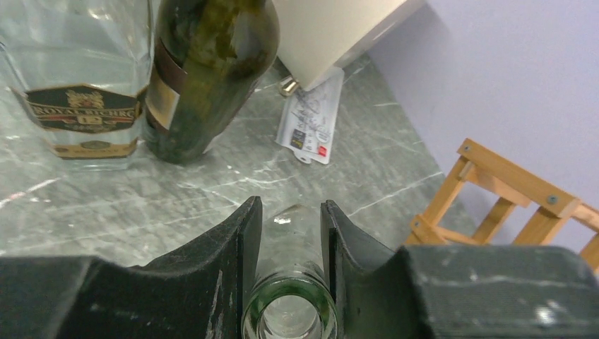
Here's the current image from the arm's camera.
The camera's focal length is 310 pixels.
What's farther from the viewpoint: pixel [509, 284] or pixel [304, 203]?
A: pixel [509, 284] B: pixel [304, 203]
B

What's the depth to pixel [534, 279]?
3.2 cm.

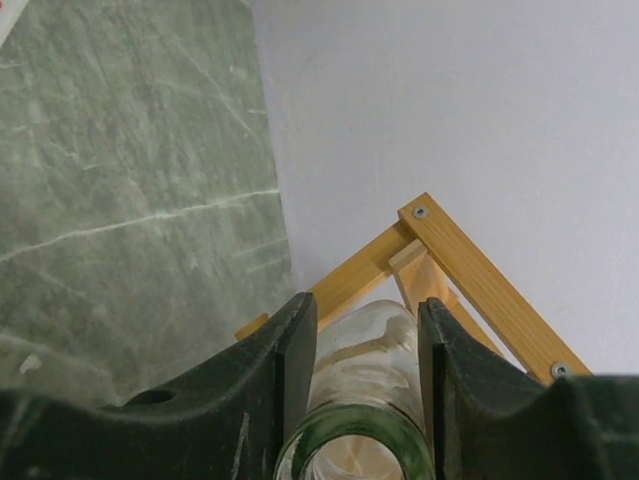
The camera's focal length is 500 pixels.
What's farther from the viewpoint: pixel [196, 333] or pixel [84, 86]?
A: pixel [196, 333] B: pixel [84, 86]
A

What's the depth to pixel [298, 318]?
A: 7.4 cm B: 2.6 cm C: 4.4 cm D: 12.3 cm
D

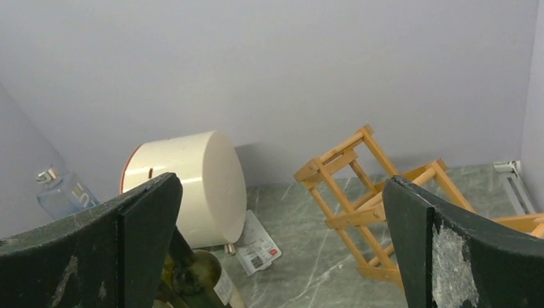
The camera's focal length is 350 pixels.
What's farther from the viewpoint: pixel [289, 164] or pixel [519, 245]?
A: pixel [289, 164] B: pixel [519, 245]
A

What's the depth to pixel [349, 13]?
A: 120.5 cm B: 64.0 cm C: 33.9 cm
B

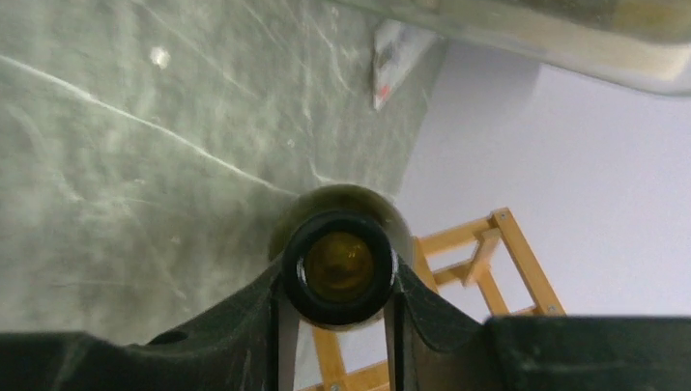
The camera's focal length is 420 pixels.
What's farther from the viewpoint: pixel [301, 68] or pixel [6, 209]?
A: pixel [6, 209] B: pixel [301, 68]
B

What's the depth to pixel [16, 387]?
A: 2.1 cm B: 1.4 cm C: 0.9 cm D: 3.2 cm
D

